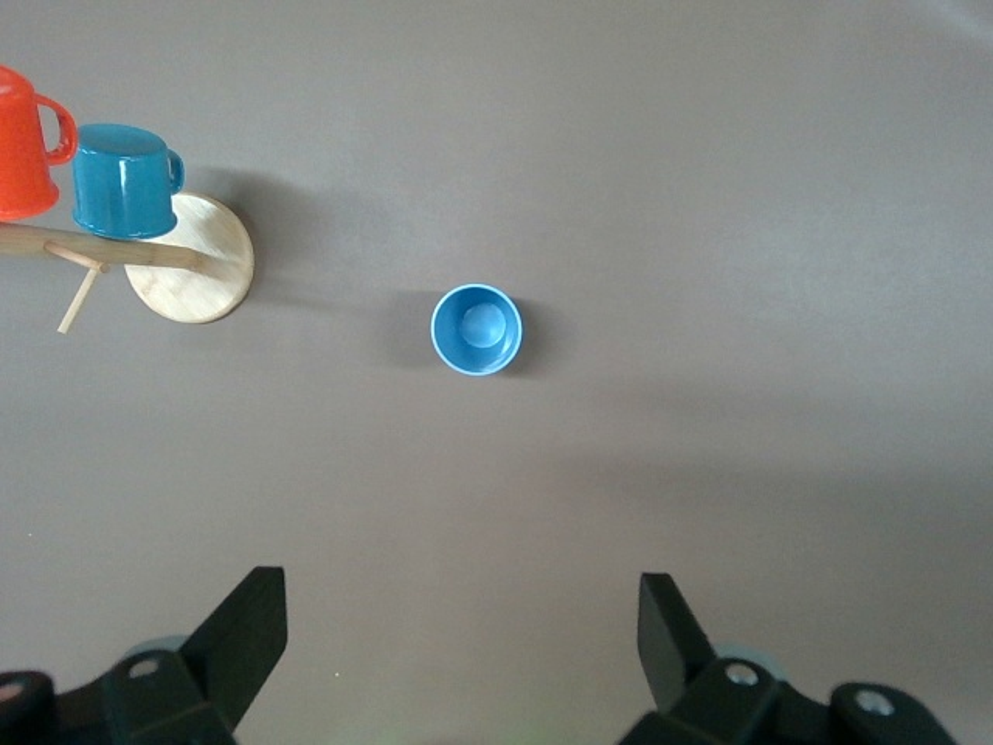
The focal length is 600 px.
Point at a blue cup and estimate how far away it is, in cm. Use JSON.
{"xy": [126, 171], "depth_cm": 45.6}
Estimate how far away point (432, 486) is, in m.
0.648
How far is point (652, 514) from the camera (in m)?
0.648
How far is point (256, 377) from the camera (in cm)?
63.5
